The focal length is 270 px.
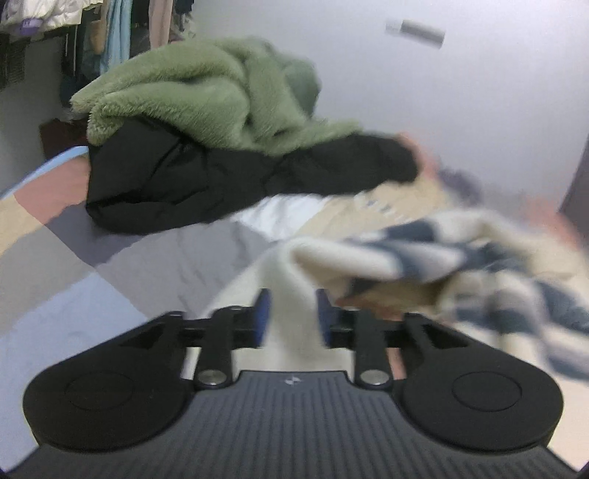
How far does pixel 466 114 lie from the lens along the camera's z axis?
1.362 meters

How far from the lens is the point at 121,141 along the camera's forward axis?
32.8 centimetres

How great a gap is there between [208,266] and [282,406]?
0.277m

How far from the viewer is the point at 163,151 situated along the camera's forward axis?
0.348m

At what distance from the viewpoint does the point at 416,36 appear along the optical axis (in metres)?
1.227

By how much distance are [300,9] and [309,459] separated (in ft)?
6.490

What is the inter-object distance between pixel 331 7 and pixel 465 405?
6.302 ft

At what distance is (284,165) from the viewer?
1.511 feet

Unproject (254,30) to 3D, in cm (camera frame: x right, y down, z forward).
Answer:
(-30.7, -140.2, 148.2)

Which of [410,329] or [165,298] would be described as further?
[165,298]

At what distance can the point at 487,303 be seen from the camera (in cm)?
25.4

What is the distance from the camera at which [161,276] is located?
0.911 feet

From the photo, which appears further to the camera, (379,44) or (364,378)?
(379,44)

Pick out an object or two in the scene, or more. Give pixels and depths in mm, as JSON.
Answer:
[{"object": "small grey fitting", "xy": [414, 31], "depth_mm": 1213}]

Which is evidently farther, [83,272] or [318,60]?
[318,60]

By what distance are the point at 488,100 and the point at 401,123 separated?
625 mm

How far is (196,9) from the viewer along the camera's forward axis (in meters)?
1.456

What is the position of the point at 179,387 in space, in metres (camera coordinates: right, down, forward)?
(-0.028, 0.036, 0.053)
